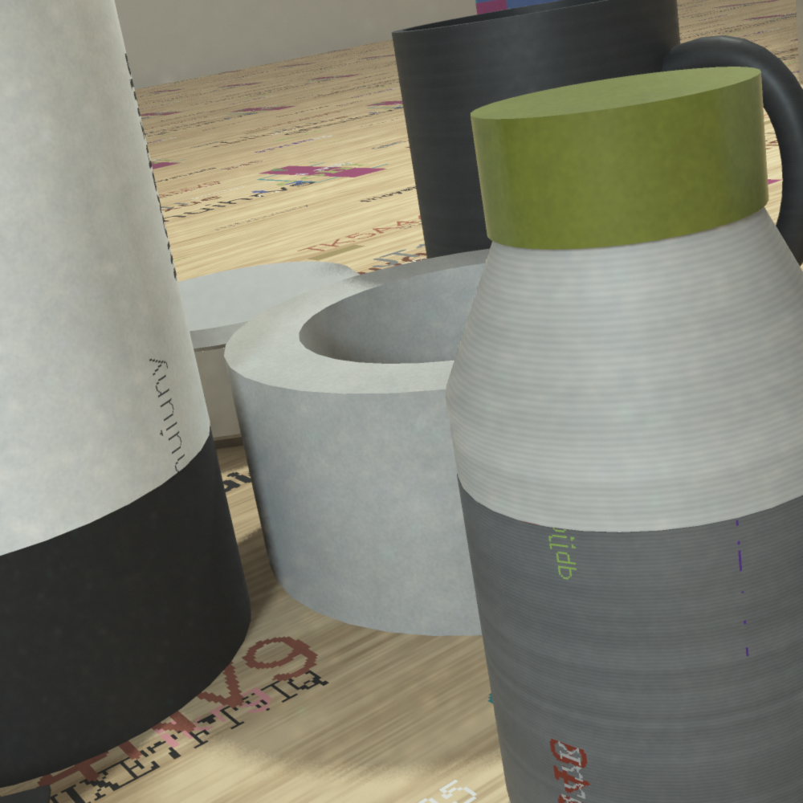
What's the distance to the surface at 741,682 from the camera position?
Close to 4.8 inches.

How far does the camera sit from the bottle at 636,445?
I'd estimate 4.5 inches.

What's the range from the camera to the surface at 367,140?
That's 40.1 inches.

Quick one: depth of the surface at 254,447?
Roughly 9.4 inches from the viewpoint.

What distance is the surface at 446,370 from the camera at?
Maybe 8.4 inches.

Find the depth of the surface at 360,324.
I'd say 11.1 inches.

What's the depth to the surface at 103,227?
The surface at 103,227 sits about 7.5 inches away.

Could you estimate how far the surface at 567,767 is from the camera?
It's roughly 5.2 inches from the lens.

